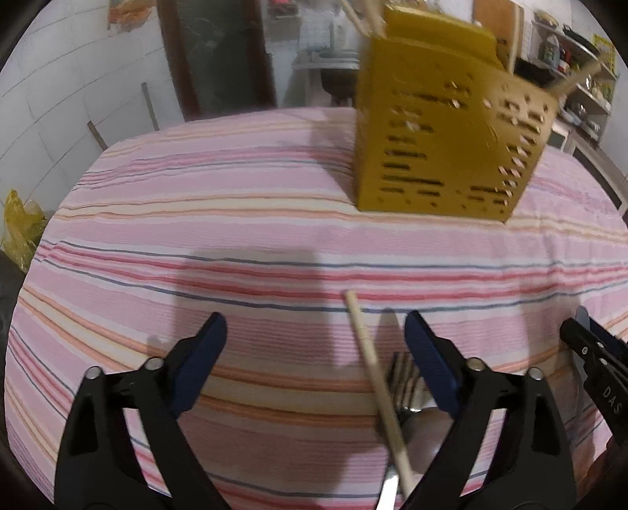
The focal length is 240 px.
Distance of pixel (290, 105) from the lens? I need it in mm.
1303 millimeters

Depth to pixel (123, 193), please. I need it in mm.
217 millimeters

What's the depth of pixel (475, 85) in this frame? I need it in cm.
9.4 centimeters

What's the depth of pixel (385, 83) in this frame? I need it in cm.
10.7 centimeters

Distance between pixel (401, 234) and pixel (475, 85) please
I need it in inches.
4.6 inches

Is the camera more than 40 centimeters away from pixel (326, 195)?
Nope

